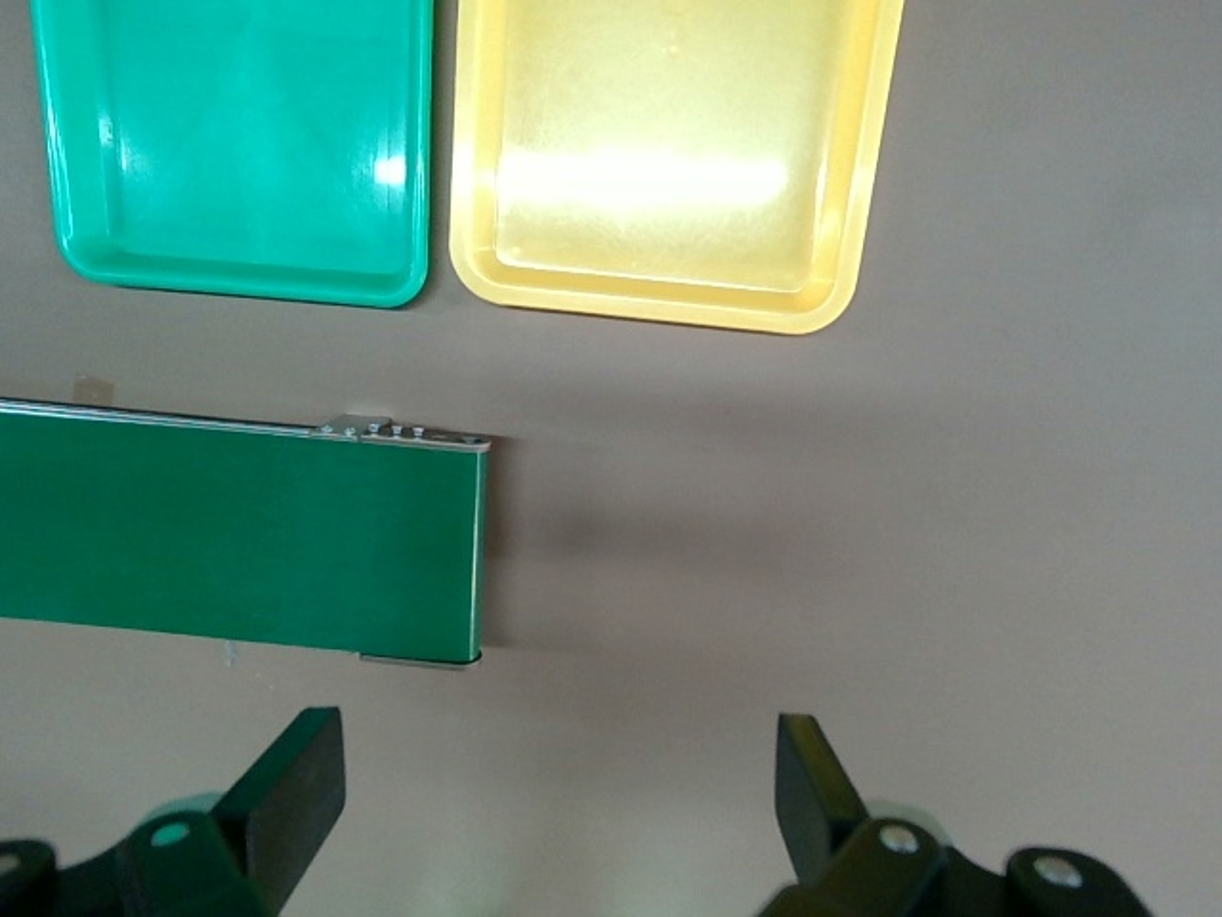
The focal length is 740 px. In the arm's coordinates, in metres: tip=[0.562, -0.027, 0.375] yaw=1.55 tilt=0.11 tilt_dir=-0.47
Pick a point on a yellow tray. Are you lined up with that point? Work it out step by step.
Yellow tray: pixel (663, 157)
Going straight down, the gripper lands at: (620, 430)
Offset right in the image ≈ 0.030 m
Offset up in the image ≈ 0.185 m
Image right, in the arm's axes = (cos(yaw), sin(yaw)) = (cos(1.55), sin(1.55)) = (0.021, 1.000)
Image up, in the arm's axes = (-sin(yaw), cos(yaw)) = (-1.000, 0.021)
Move = offset right * image right + offset up * image up = 0.030 * (0.021, 1.000) + 0.185 * (-1.000, 0.021) = (-0.184, 0.034) m
Goal = tip + move = (0.562, -0.027) + (-0.184, 0.034) = (0.378, 0.007) m
Distance to move = sqrt((-0.184)^2 + 0.034^2) = 0.187 m
Lined up (within 0.02 m)? 0.187 >= 0.02, so no
